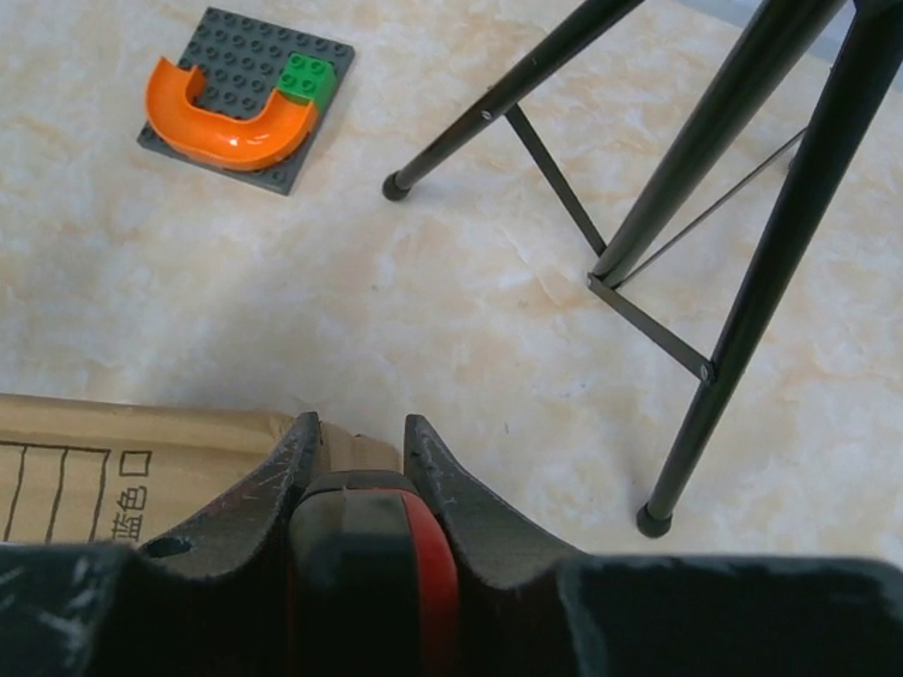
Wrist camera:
With the wrist camera held in place, toward which side should the grey baseplate be moved to centre it horizontally in the image? -> right
Check this for me: is the green brick @ column 306, row 81 narrower than 80 millimeters? Answer yes or no. -> yes
In which horizontal direction must the green brick @ column 306, row 81 be translated to be centred in the frame? -> right
